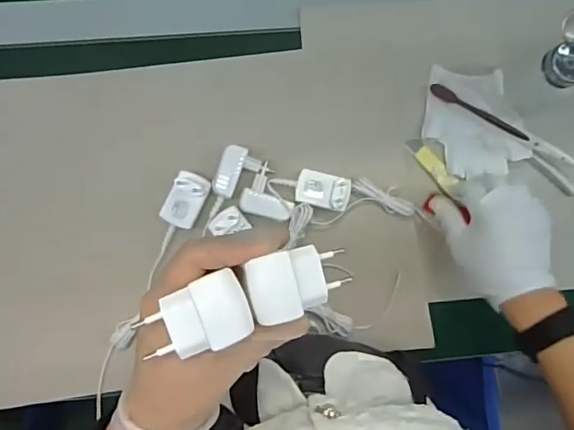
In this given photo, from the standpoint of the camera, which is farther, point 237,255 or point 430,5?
point 430,5

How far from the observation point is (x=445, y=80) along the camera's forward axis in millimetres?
579

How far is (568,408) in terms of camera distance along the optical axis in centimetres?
43.7

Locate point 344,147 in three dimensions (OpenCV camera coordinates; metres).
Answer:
(0.079, -0.094, 0.666)

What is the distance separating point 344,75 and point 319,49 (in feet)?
0.16

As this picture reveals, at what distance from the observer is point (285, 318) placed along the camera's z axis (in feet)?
0.92

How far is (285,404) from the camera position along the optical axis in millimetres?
399

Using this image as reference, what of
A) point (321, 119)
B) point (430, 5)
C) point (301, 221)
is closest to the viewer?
point (301, 221)

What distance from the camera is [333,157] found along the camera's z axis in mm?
672

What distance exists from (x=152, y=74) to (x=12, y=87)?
16.6cm

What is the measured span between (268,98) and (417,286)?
317 mm

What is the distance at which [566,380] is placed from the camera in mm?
439

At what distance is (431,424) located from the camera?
0.30 meters

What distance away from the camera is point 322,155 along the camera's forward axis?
0.68 meters

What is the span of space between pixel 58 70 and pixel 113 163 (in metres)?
0.13

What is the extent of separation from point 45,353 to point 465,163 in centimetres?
54.0

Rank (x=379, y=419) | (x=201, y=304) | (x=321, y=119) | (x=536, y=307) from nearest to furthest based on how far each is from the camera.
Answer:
(x=201, y=304)
(x=379, y=419)
(x=536, y=307)
(x=321, y=119)

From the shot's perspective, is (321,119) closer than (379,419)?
No

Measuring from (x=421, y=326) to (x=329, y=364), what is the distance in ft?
0.57

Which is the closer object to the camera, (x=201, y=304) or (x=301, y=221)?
(x=201, y=304)

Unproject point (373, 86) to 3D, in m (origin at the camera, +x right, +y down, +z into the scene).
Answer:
(0.114, -0.171, 0.638)

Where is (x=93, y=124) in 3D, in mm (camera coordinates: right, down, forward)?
(-244, -115, 608)

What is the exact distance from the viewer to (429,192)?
22.51 inches
